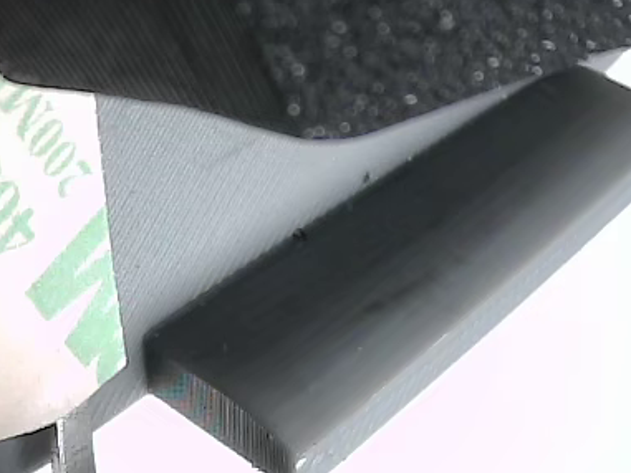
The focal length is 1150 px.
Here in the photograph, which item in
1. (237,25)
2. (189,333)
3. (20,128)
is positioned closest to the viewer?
(237,25)

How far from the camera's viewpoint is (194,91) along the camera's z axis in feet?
0.204

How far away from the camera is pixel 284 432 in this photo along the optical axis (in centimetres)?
10.7

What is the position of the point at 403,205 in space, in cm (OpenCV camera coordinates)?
(1.0, -0.4, 13.5)

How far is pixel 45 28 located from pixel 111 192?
1.59 inches

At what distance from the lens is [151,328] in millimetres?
114

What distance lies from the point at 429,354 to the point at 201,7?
0.235 feet

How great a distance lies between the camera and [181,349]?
0.113 m

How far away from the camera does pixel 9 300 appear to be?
0.094 meters

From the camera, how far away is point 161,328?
0.115 meters

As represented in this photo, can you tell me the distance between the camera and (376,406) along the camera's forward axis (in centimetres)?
11.4

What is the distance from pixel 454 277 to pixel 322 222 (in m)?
0.016

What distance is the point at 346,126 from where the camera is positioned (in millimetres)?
64

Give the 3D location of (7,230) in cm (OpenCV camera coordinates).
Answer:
(-2.5, -0.1, 9.1)

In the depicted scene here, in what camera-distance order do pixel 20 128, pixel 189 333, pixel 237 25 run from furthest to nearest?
pixel 189 333
pixel 20 128
pixel 237 25

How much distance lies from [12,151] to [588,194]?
0.264ft

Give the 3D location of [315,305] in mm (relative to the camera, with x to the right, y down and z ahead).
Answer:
(0, 7, 120)

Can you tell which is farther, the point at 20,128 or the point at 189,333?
the point at 189,333

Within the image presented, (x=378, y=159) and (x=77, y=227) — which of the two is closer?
(x=77, y=227)

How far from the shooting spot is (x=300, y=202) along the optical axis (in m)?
0.126

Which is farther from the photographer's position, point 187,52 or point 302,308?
point 302,308

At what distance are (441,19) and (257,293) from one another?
6.6 cm

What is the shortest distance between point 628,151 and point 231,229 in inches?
2.46
